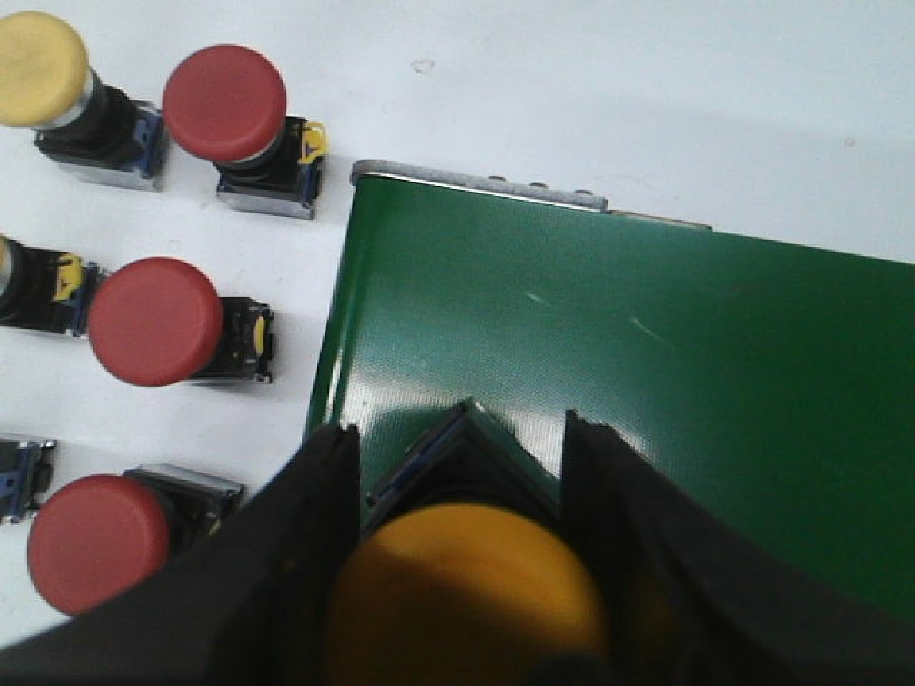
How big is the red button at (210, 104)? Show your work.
True size ≈ 3.7 cm
Edges: (163, 104), (285, 104)
Size in pixels = 285 − 163 = 122 px
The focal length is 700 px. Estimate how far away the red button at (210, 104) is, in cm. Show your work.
Depth = focal length × true size ÷ size in pixels = 700 × 3.7 ÷ 122 = 21.2 cm
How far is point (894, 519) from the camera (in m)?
0.201
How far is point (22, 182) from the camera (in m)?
0.288
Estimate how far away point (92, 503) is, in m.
0.197
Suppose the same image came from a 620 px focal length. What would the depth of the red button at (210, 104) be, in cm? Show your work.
Depth = focal length × true size ÷ size in pixels = 620 × 3.7 ÷ 122 = 18.8 cm
